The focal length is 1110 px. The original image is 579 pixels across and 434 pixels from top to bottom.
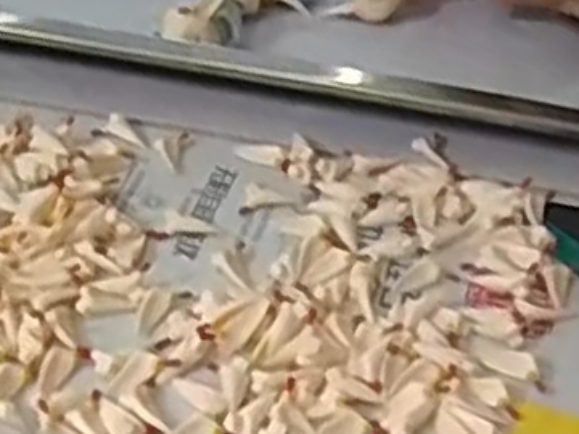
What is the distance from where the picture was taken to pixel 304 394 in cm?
25.4

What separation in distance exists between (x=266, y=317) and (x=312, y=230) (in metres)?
0.04

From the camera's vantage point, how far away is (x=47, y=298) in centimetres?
27.8

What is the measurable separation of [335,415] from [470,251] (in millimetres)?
74

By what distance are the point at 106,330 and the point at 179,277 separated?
28mm

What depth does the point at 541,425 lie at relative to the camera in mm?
256

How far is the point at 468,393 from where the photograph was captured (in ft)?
0.85

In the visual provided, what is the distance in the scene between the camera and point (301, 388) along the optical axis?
25.4 centimetres

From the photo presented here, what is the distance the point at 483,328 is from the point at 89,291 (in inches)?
3.93

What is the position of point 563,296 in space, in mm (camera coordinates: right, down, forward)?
(71, 21, 290)

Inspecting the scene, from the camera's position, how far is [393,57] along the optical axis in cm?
40.1

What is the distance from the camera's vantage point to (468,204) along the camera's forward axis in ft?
1.05

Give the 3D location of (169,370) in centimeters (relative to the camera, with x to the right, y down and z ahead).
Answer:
(-2.8, 3.6, 26.1)

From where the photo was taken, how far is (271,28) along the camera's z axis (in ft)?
1.29

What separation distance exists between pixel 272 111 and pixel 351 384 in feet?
0.41

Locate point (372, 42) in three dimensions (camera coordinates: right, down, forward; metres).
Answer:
(0.030, -0.062, 0.399)

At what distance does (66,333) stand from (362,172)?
107 millimetres

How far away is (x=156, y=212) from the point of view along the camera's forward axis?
0.31 metres
